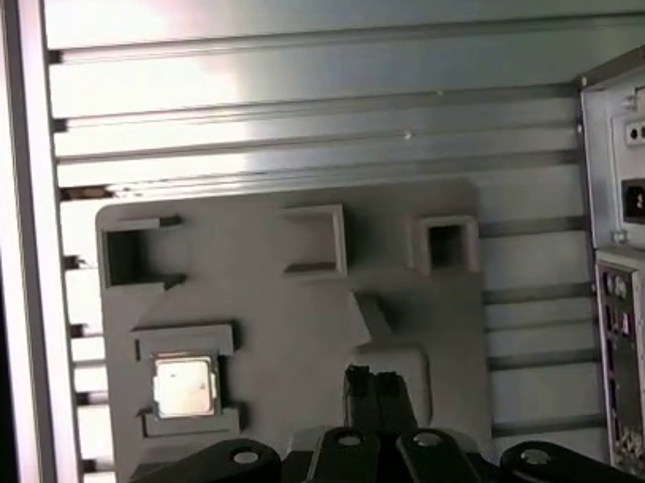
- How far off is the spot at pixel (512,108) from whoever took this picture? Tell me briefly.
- The spot at pixel (512,108) sits about 36.1 centimeters away.
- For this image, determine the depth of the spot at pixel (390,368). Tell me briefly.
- I'd say 22.8 centimeters.
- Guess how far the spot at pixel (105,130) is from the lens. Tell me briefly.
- Estimated at 36.5 centimeters.
